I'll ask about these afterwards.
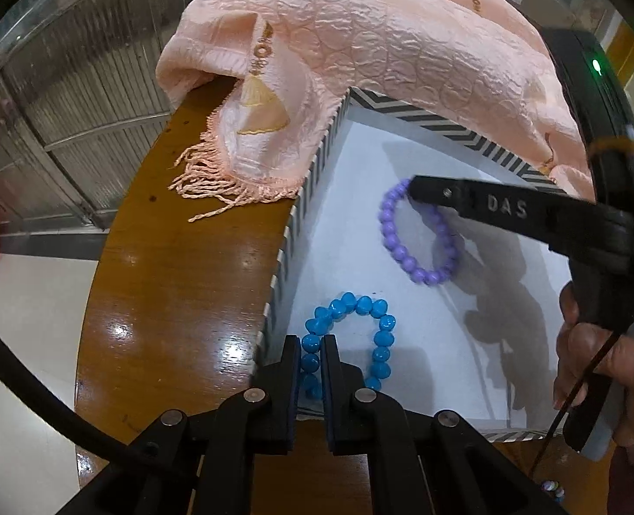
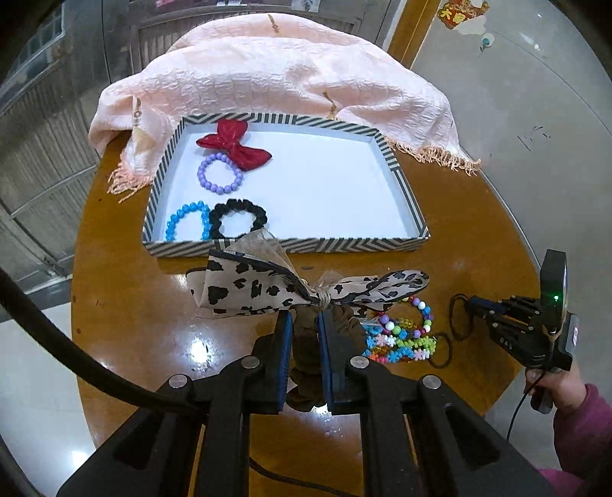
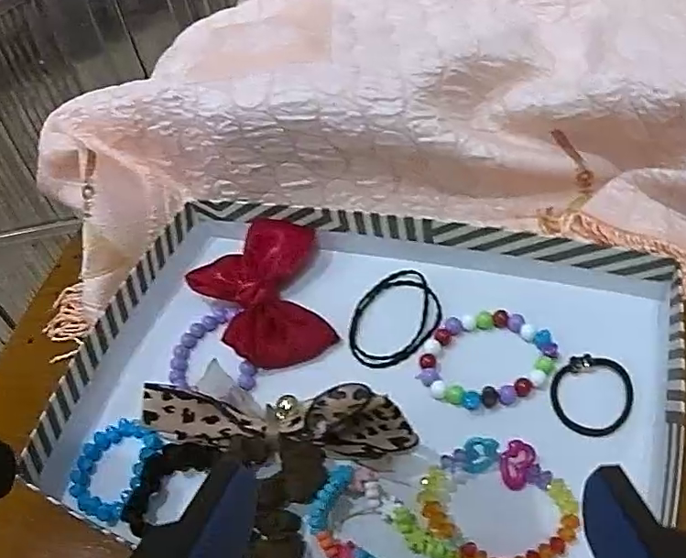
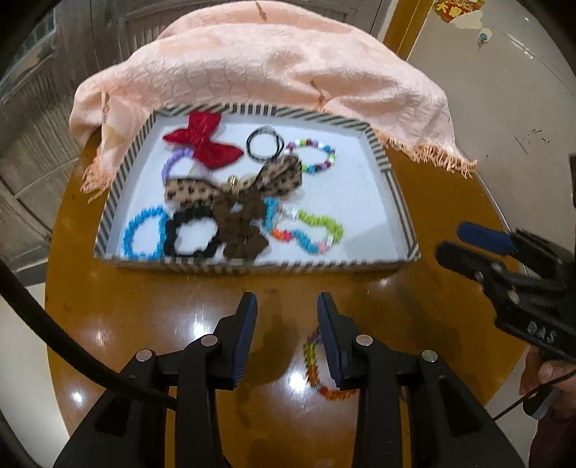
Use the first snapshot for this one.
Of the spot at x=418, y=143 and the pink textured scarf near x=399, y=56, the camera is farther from the spot at x=418, y=143.
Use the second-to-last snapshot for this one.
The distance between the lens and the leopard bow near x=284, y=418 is 11.1 inches.
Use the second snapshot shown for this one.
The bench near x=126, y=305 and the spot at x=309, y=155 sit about 12.4 inches from each other.
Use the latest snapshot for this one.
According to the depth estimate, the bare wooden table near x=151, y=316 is 6.7 inches from the camera.
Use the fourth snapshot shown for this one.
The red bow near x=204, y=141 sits 9.4 inches from the camera.
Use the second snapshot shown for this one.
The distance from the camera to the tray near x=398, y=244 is 10.6 inches.
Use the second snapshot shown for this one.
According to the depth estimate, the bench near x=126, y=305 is 7.5 inches from the camera.
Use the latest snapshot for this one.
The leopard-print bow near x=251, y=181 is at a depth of 8.6 inches.
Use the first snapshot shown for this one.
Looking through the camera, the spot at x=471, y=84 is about 6.7 inches away.
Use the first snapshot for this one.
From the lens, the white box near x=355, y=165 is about 7.6 inches away.
